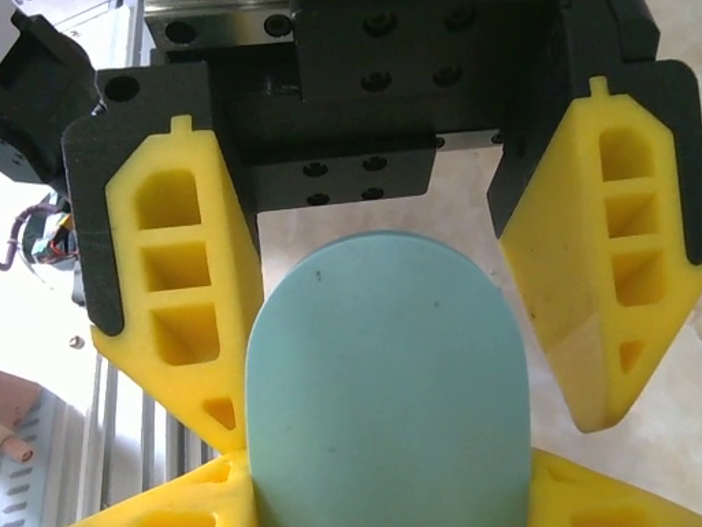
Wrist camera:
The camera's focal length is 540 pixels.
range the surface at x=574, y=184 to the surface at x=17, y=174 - 392 mm
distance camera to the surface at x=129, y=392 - 359 mm
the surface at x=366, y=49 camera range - 112 mm
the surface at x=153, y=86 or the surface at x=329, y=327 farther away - the surface at x=153, y=86
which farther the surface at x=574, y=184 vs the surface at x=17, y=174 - the surface at x=17, y=174
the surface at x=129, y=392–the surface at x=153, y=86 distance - 305 mm
